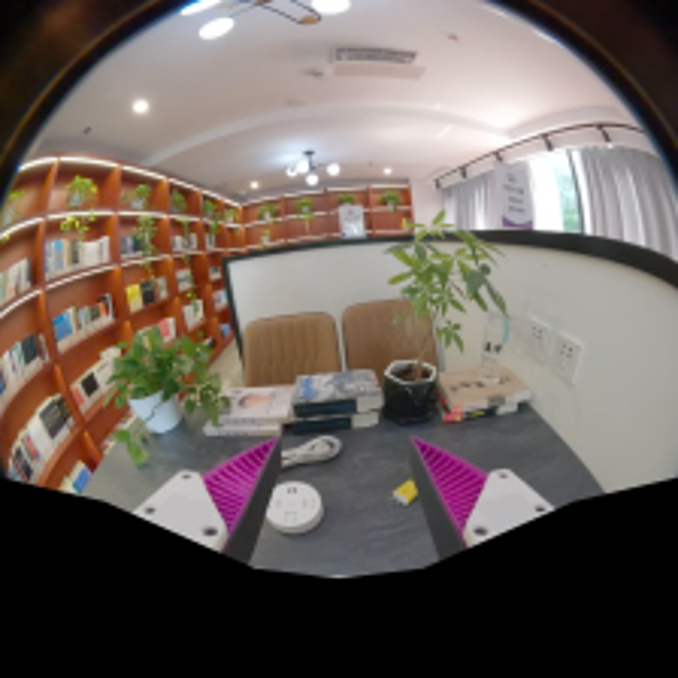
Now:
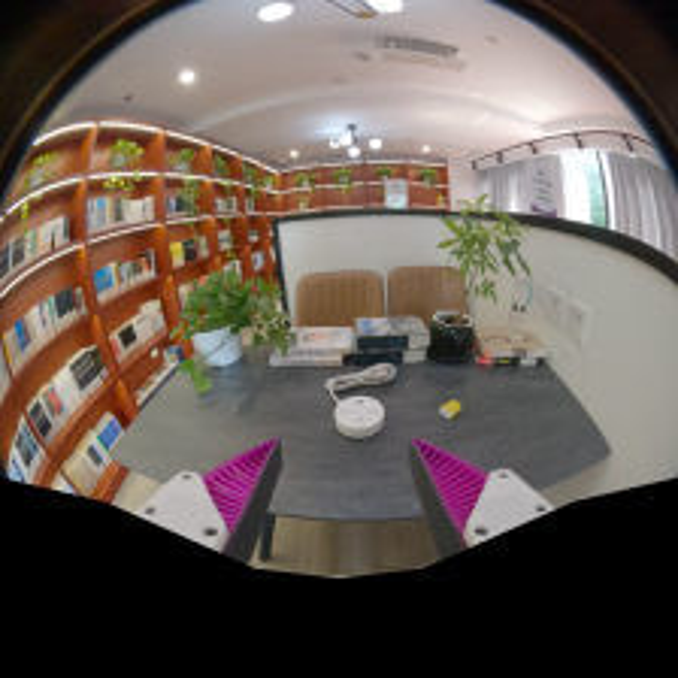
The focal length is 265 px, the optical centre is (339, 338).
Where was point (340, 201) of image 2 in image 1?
[303, 232]
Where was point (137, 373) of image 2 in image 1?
[103, 423]
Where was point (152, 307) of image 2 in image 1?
[113, 353]
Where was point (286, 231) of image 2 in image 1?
[237, 271]
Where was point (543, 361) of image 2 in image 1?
[526, 405]
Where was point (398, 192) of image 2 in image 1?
[353, 219]
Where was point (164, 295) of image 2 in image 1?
[124, 340]
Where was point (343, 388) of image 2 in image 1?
[279, 467]
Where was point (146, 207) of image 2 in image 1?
[103, 248]
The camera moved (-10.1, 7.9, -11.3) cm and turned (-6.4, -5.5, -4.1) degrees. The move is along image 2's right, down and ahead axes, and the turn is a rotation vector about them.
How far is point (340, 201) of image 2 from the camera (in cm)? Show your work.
Same point in image 1: (303, 232)
Lens distortion: too large to triangulate
Depth by eye ~ 453.9 cm
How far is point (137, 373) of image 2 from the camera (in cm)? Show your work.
Same point in image 1: (103, 423)
Lens distortion: too large to triangulate
Depth by eye ~ 165.5 cm
